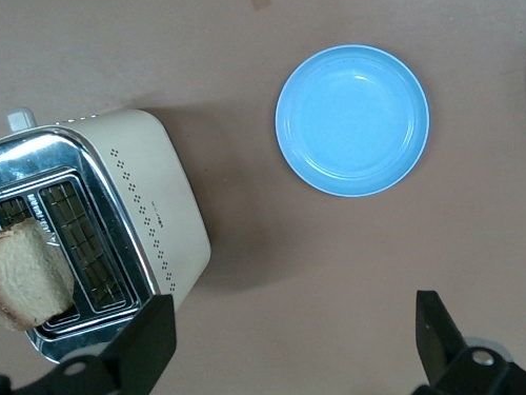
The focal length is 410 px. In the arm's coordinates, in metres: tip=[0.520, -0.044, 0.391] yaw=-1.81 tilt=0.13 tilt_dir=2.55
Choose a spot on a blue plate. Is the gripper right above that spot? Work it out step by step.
Blue plate: at (352, 107)
Going straight down, the gripper lands at: (329, 133)
Error right in the picture ≈ 0.032 m
Error up in the picture ≈ 0.034 m
Picture right, in the arm's axes = (cos(yaw), sin(yaw)) = (cos(-1.81), sin(-1.81)) = (-0.237, -0.972)
Picture up, in the arm's axes = (-sin(yaw), cos(yaw)) = (0.972, -0.237)
Move = error right · picture right + error up · picture up = 0.032 · (-0.237, -0.972) + 0.034 · (0.972, -0.237) = (0.025, -0.039) m
Target = tip + move = (0.520, -0.044) + (0.025, -0.039) = (0.545, -0.083) m
Distance to move = √(0.025² + (-0.039)²) = 0.046 m
Lined up (within 0.02 m)? 0.046 ≥ 0.02, so no
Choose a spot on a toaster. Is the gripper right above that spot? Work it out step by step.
Toaster: at (102, 179)
Going straight down, the gripper lands at: (329, 133)
Error right in the picture ≈ -0.212 m
Error up in the picture ≈ -0.013 m
Picture right, in the arm's axes = (cos(yaw), sin(yaw)) = (cos(-1.81), sin(-1.81)) = (-0.237, -0.972)
Picture up, in the arm's axes = (-sin(yaw), cos(yaw)) = (0.972, -0.237)
Move = error right · picture right + error up · picture up = -0.212 · (-0.237, -0.972) + (-0.013) · (0.972, -0.237) = (0.038, 0.209) m
Target = tip + move = (0.520, -0.044) + (0.038, 0.209) = (0.558, 0.165) m
Distance to move = √(0.038² + 0.209²) = 0.212 m
Lined up (within 0.02 m)? 0.212 ≥ 0.02, so no
